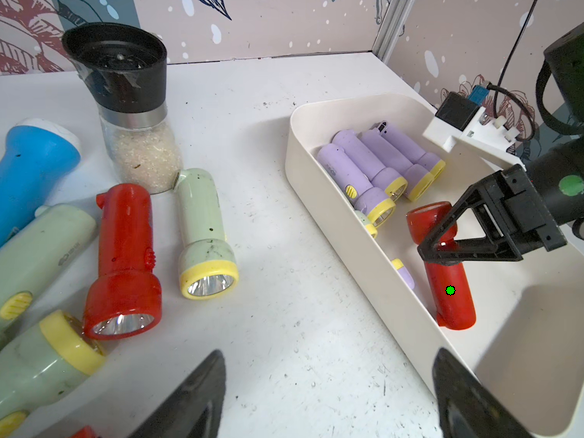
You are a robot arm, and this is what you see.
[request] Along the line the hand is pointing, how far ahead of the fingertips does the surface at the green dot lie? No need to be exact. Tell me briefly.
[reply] 13 centimeters along the approach axis.
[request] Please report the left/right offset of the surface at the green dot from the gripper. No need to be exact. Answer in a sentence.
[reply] It comes to 12 centimeters to the right.
